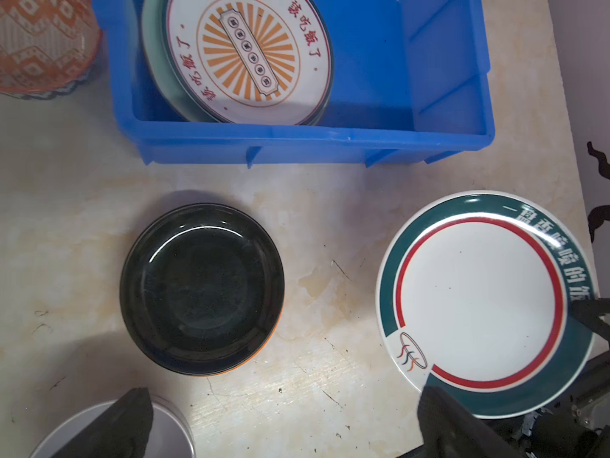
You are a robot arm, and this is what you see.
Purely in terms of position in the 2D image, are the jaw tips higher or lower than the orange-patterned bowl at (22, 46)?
lower
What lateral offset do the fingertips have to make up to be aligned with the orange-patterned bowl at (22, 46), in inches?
left: 8.7 inches
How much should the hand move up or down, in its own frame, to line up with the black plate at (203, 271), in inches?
down: 2.4 inches
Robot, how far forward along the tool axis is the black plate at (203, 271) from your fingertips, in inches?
7.2 inches
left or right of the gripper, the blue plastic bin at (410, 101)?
right
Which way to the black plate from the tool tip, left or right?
left
